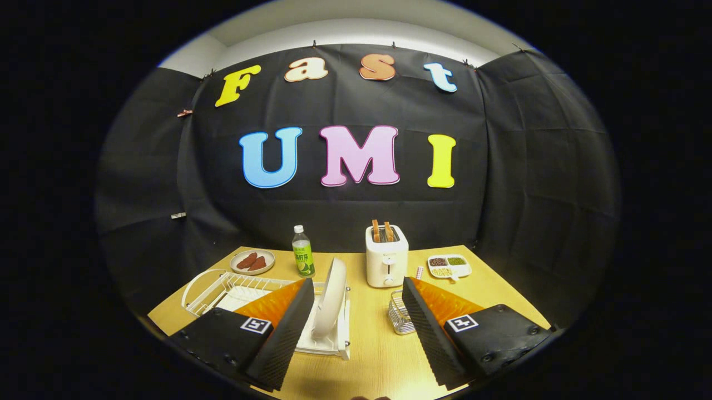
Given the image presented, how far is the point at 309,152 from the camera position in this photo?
743 mm

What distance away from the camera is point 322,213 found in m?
0.807

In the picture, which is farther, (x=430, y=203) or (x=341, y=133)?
(x=430, y=203)

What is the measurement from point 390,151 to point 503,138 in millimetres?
684

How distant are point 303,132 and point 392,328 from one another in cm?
86.9

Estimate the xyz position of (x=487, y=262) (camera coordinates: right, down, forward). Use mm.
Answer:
(763, 380, 850)

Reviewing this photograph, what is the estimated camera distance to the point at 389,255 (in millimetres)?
472

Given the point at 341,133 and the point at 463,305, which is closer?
the point at 463,305

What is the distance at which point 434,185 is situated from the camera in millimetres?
836

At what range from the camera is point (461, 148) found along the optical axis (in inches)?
31.78

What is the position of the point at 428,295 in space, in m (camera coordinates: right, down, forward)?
(0.047, 0.069, 0.104)

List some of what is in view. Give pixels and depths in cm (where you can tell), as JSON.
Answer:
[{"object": "wire basket", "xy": [399, 316]}, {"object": "counter", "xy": [372, 344]}, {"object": "toaster", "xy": [387, 258], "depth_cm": 47.3}, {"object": "small dish", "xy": [252, 261], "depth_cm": 61.2}, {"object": "snack tray", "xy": [449, 266], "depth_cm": 56.2}, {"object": "green bottle", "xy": [302, 254], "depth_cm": 54.0}]

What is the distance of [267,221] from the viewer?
2.609ft

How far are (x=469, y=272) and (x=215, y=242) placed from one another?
1.258m

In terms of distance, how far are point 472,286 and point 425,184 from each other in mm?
565

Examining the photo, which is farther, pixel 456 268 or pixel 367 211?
pixel 367 211

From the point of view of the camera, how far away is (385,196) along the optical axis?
0.822 meters

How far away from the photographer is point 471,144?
0.808 metres
